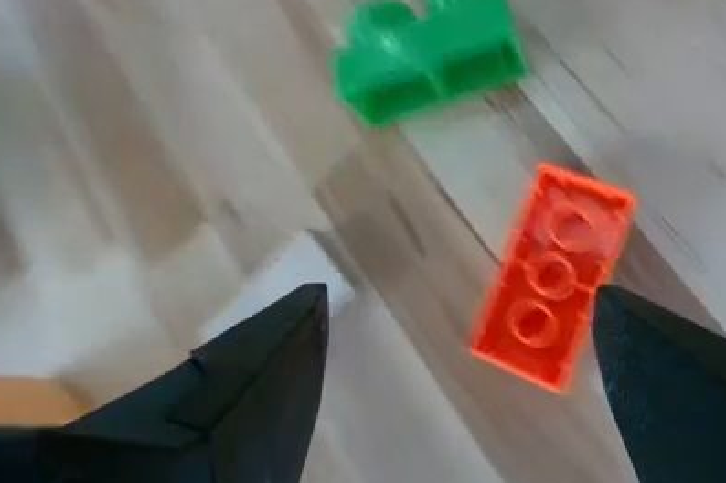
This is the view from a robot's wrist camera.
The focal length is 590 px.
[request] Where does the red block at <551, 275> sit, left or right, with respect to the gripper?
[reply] Right.
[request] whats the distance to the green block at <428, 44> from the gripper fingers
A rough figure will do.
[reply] 4 inches.
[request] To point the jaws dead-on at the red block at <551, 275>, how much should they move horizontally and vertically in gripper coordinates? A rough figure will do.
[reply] Right by 1 inch, down by 1 inch.
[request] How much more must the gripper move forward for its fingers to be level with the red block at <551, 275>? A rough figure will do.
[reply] 3 inches.
